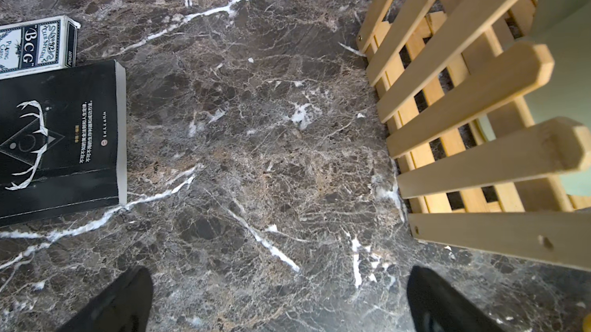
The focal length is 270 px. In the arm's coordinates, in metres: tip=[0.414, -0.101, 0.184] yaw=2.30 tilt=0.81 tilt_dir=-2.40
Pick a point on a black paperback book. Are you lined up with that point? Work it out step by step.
Black paperback book: at (20, 143)
Spot straight below the gripper: (281, 248)
Gap right in the image: about -0.264 m
Gap up in the image: about 0.094 m
Image right, in the arm's axes = (cos(yaw), sin(yaw)) = (cos(2.30), sin(2.30)) = (-0.666, 0.746)
Image up, in the arm's axes = (-sin(yaw), cos(yaw)) = (-0.746, -0.666)
Move = gap right * image right + gap up * image up = -0.264 * (-0.666, 0.746) + 0.094 * (-0.746, -0.666) = (0.106, -0.260) m
Goal = tip + move = (0.414, -0.101) + (0.106, -0.260) = (0.520, -0.361) m
Distance to move = sqrt(0.106^2 + (-0.260)^2) = 0.281 m
Lined up (within 0.02 m)? 0.281 >= 0.02, so no
